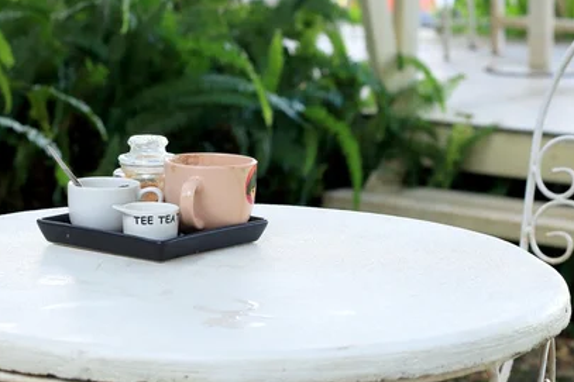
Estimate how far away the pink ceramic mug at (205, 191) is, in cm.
141.2
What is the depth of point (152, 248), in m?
1.381
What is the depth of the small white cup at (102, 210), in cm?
140.8
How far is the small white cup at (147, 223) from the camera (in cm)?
136.6
